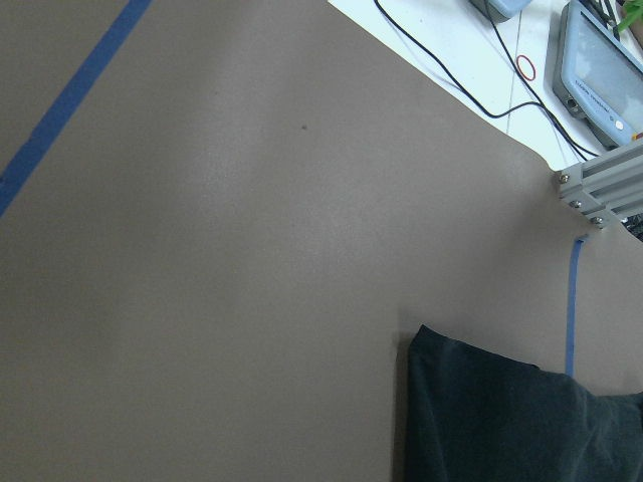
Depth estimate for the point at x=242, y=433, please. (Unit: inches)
9.3 inches
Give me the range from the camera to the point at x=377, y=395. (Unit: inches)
11.0 inches
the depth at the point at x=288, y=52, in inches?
12.7 inches
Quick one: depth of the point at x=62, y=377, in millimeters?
204 millimeters
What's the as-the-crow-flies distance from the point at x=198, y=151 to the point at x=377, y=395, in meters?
0.178 meters
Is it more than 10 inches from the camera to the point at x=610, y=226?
yes
